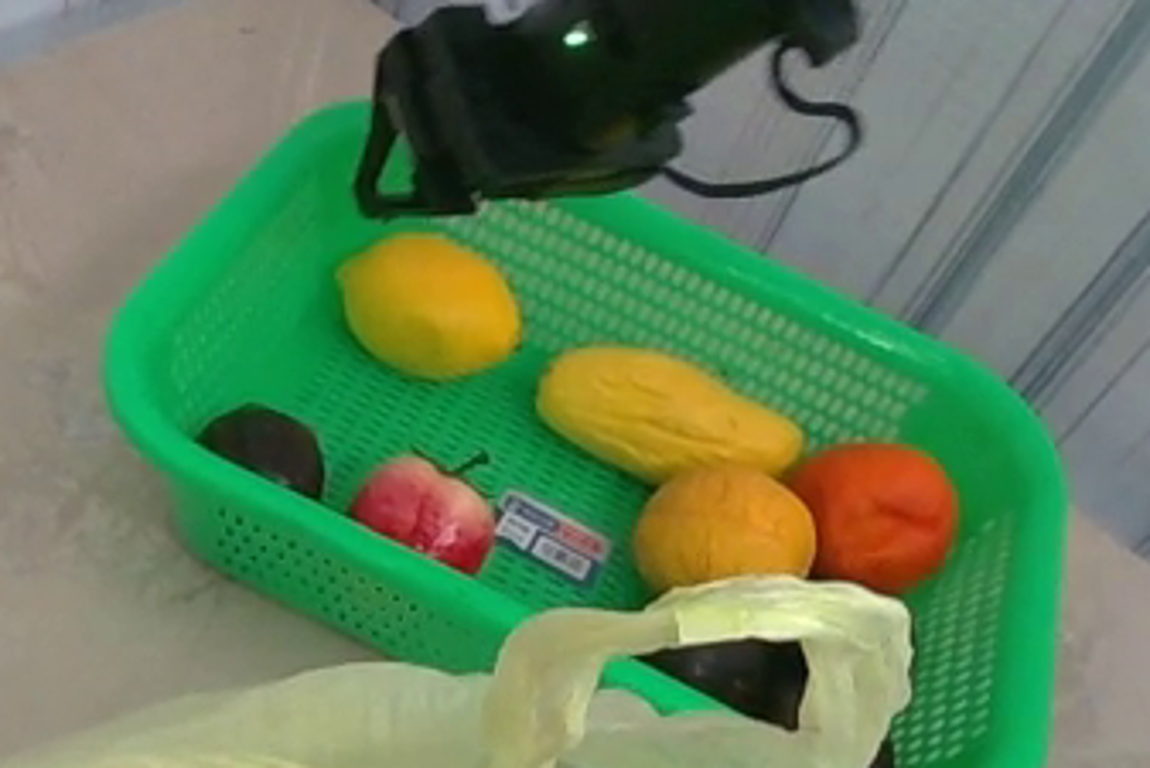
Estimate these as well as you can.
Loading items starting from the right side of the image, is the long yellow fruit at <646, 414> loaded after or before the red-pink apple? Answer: Before.
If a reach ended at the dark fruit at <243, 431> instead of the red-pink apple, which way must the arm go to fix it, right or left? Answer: Right.
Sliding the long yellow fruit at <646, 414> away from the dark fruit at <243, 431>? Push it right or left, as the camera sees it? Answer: Right.
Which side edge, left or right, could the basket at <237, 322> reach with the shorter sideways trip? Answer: Left.
